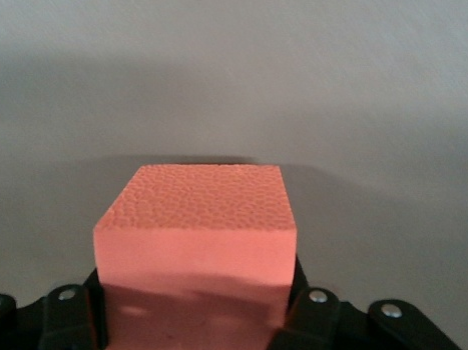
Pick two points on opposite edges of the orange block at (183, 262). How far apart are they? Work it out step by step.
True size: about 6.1 cm
Edges: (96, 262), (294, 262)
Size in pixels = 294 - 96 = 198 px
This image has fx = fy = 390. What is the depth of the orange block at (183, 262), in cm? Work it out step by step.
Distance = focal length * true size / size in pixels = 390 * 6.1 / 198 = 12.0 cm
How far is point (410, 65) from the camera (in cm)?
17.8
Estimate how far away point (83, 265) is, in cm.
20.3
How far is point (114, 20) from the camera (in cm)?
18.1
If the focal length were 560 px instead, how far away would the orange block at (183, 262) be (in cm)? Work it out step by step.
Distance = focal length * true size / size in pixels = 560 * 6.1 / 198 = 17.3 cm
